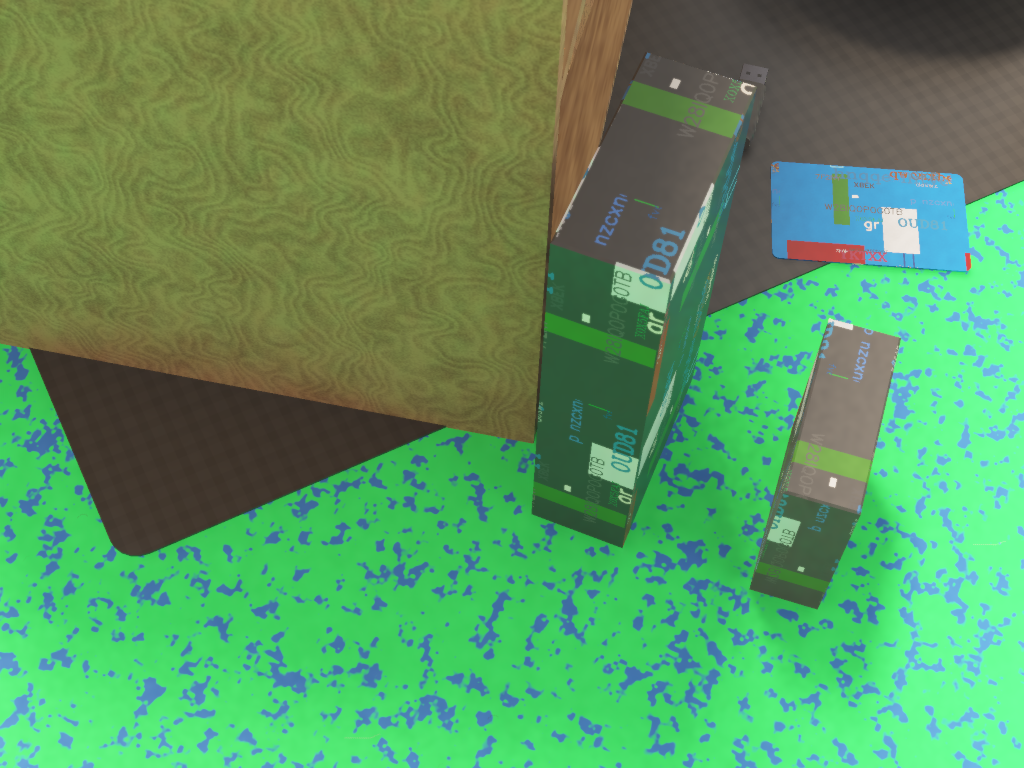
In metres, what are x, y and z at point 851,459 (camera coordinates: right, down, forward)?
(0.116, 0.026, 0.542)

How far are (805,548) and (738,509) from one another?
0.201ft

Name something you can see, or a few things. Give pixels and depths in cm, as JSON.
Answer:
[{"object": "card", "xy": [869, 217], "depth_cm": 69.6}]

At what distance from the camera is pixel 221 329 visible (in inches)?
23.97

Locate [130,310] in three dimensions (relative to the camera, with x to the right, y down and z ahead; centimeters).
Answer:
(-14.7, -2.8, 61.1)

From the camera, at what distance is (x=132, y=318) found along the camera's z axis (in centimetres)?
61.5

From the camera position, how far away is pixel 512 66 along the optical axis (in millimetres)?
454

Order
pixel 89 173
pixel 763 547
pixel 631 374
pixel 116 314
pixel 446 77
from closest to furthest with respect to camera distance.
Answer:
pixel 446 77
pixel 631 374
pixel 89 173
pixel 763 547
pixel 116 314

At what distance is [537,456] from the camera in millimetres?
576

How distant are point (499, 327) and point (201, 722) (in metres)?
0.18

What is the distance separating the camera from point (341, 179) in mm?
515

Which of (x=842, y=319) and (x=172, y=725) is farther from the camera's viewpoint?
(x=842, y=319)

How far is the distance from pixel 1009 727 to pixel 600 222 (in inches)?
10.03

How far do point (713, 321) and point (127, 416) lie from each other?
24.5 centimetres

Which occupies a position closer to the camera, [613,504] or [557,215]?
[613,504]

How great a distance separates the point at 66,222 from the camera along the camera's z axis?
0.57 meters

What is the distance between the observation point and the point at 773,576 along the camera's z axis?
0.59 metres

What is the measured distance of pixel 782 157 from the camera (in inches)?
28.12
